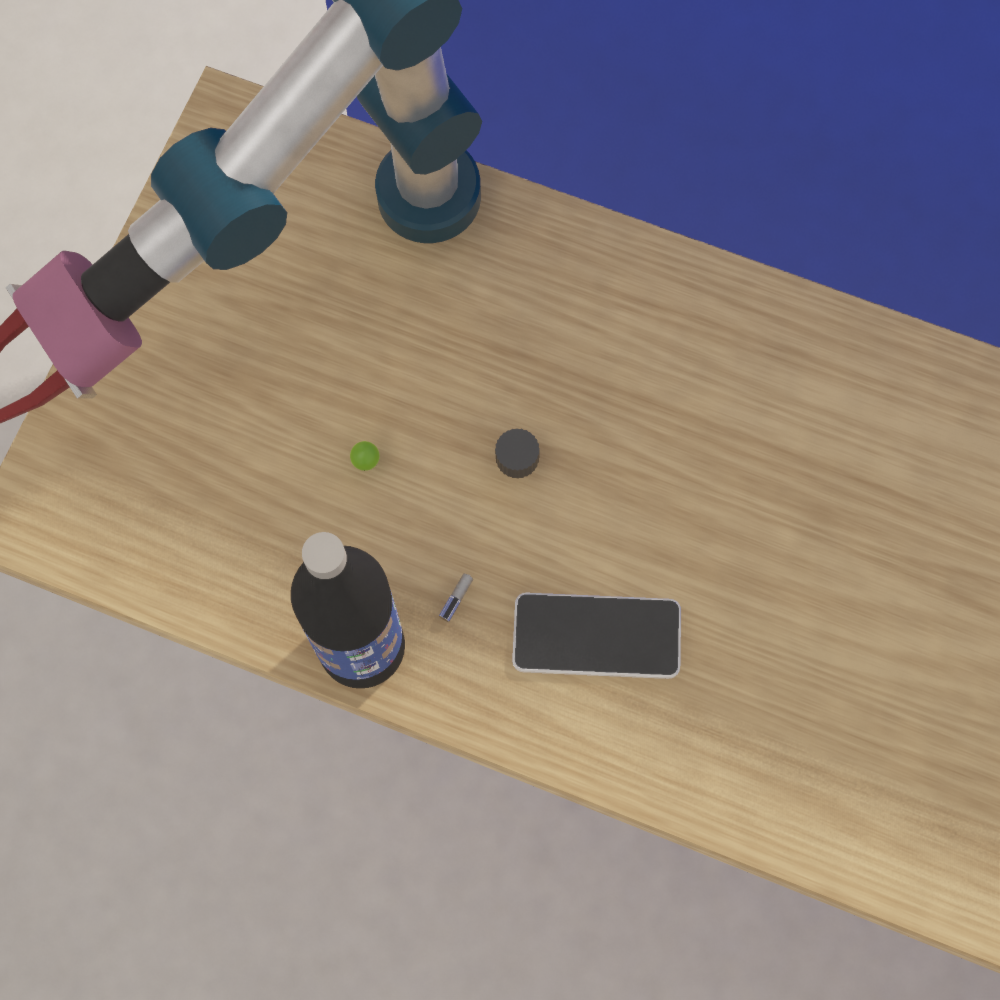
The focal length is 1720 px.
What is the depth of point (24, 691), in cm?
245.3
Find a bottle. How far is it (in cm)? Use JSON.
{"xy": [347, 612], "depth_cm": 128.8}
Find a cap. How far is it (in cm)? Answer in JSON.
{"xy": [517, 453], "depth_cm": 152.7}
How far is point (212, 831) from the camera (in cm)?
239.0
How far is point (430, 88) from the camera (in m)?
1.39
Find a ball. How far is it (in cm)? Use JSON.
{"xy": [364, 455], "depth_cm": 152.6}
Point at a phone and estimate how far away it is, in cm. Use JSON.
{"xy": [597, 635], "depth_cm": 149.2}
